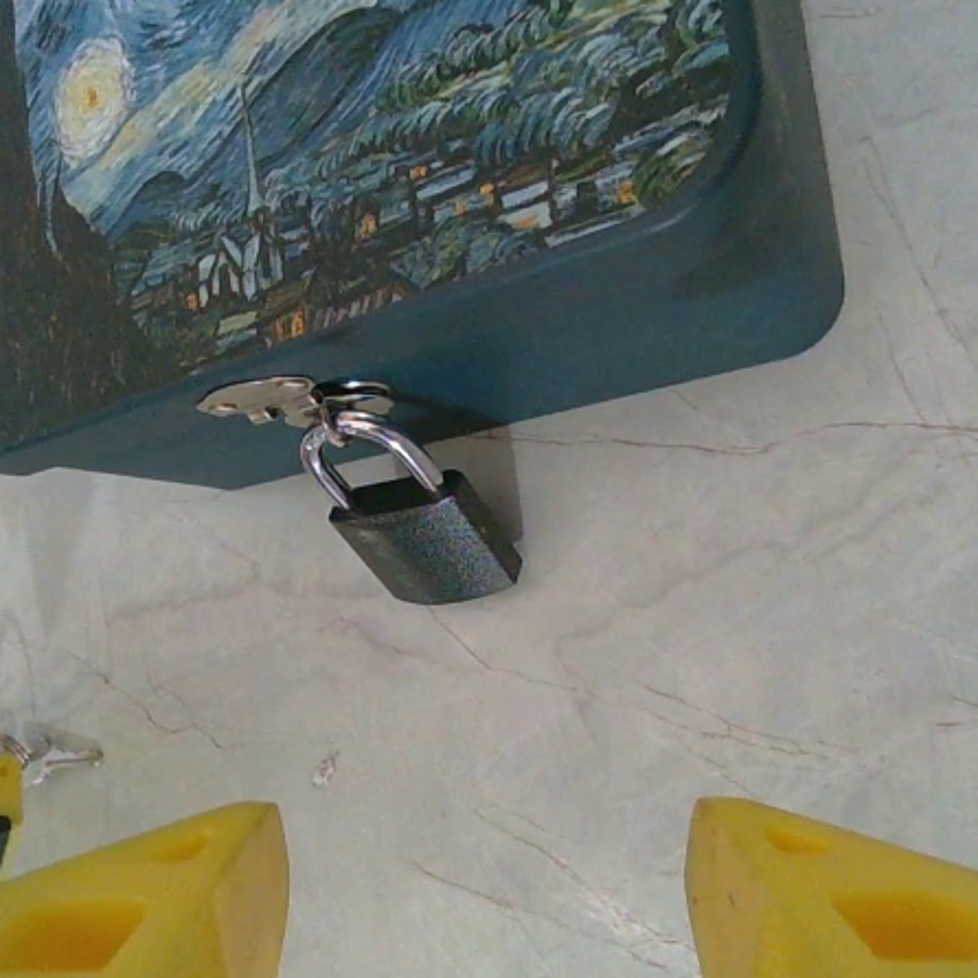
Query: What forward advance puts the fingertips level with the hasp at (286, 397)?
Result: Around 7 centimetres.
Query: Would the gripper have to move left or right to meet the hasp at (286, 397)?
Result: Left.
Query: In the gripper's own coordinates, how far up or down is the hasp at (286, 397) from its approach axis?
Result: Up 3 centimetres.
